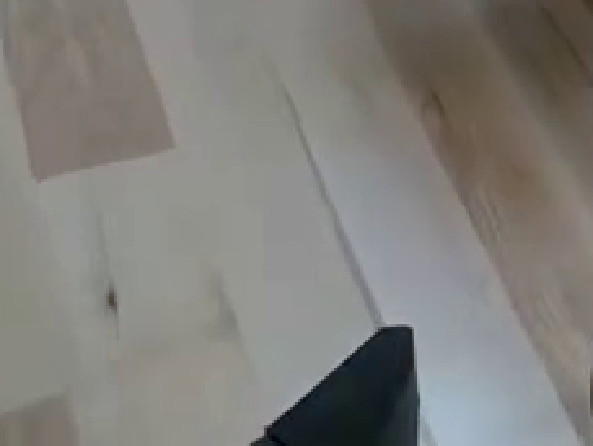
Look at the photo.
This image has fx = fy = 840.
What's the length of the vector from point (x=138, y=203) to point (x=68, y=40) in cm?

The distance of point (x=138, y=203) from point (x=68, y=40) is about 7.4 cm.

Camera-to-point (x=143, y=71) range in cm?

In camera coordinates, point (x=143, y=71) has a depth of 31.5 cm.

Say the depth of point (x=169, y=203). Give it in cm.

From where the picture was taken, point (x=169, y=203) is about 28.8 cm away.

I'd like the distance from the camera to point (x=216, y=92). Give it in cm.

Relative to the camera, point (x=216, y=92) sits at a depth of 31.2 cm.

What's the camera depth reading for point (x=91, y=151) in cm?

Point (x=91, y=151) lies at roughly 29.6 cm from the camera.

